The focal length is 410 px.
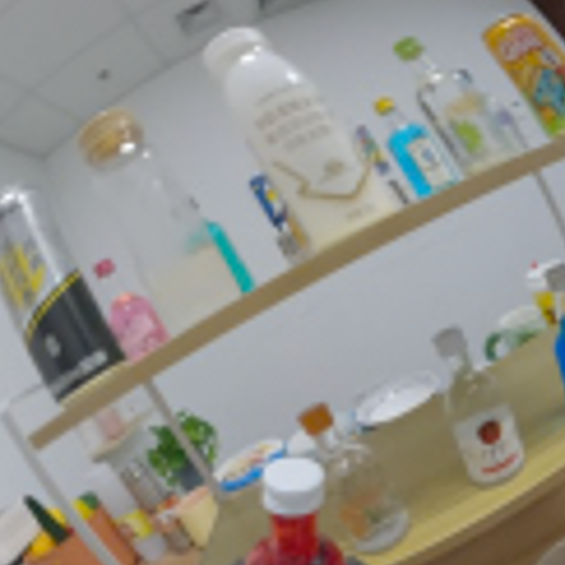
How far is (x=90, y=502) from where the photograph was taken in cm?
66.0

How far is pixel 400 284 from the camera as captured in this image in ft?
6.562

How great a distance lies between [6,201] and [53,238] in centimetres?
4.3

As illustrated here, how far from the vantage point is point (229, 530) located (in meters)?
0.317

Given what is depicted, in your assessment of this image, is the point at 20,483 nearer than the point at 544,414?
No

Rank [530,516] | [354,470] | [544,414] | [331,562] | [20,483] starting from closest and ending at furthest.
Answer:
[331,562] < [354,470] < [544,414] < [530,516] < [20,483]

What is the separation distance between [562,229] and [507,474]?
29.7 cm

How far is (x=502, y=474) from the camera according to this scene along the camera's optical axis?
0.193 m

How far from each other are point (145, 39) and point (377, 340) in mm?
2004

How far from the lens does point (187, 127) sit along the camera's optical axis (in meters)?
2.076

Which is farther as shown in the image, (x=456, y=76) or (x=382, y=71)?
(x=382, y=71)

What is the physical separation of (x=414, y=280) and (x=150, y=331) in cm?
184.6

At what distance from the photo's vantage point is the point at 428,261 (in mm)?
1994

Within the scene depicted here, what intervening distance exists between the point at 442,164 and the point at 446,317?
185.9 cm

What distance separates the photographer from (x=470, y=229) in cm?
198.4

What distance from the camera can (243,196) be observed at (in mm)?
2051

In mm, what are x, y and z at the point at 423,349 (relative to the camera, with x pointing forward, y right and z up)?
(1990, 732, -326)

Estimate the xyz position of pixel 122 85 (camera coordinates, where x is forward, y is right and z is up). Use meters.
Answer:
(2.010, -0.895, 1.194)

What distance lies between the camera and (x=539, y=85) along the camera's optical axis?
201 mm

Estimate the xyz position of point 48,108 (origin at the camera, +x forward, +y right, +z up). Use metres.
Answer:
(1.764, -1.228, 1.019)

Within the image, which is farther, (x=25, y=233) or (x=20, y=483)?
(x=20, y=483)

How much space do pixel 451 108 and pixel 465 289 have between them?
1983mm

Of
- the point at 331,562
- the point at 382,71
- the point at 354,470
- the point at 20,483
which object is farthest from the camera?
the point at 382,71
